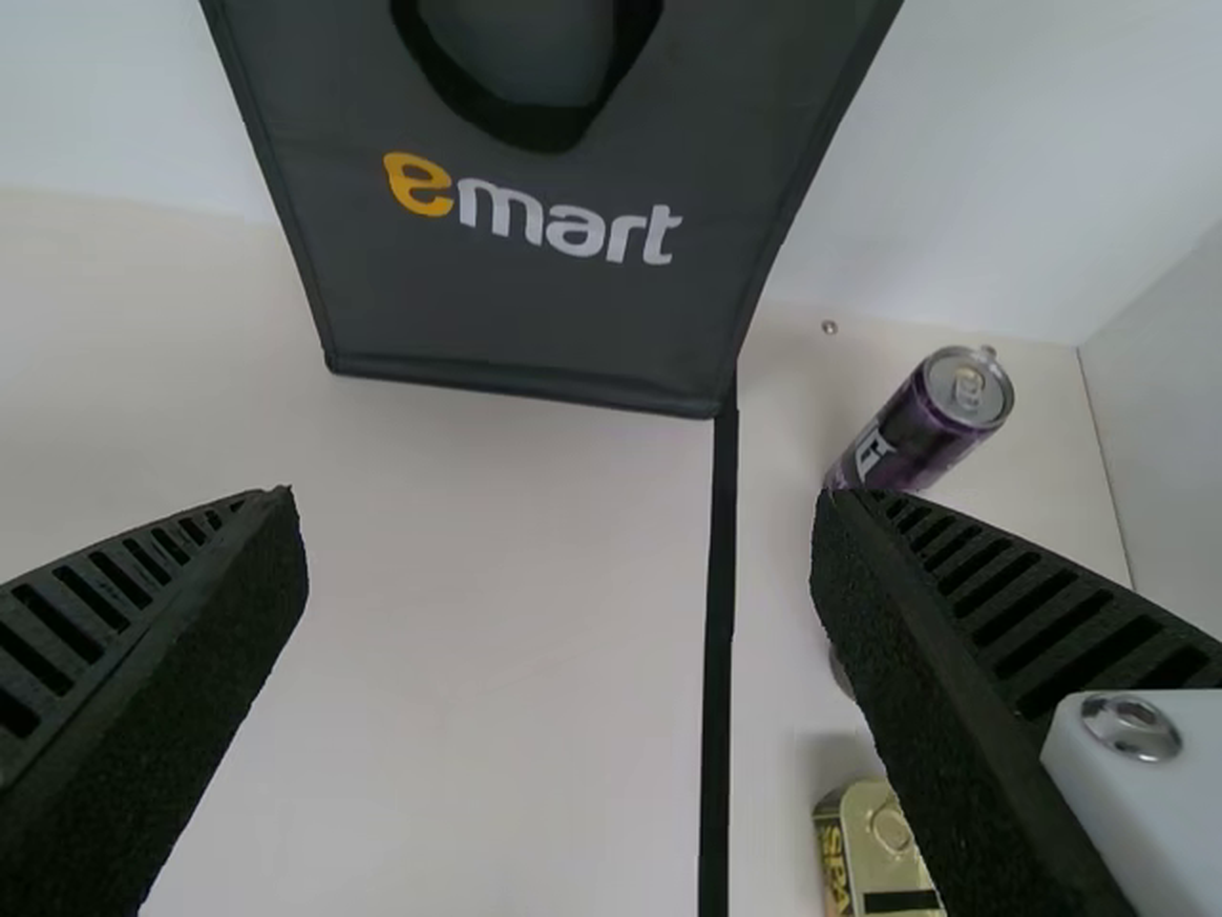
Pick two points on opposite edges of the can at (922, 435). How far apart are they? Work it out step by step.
True size ≈ 5.4 cm
Edge pixels: (890, 397), (950, 467)
Apparent size = √((950 − 890)² + (467 − 397)²) = 92 px
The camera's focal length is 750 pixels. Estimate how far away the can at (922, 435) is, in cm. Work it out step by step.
Distance = focal length × true size / apparent size = 750 × 5.4 / 92 = 44.0 cm
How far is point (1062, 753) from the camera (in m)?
0.06
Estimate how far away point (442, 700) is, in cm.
45.5
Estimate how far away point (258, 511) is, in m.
0.10
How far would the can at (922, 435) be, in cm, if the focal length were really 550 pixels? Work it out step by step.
Distance = focal length × true size / apparent size = 550 × 5.4 / 92 = 32.3 cm
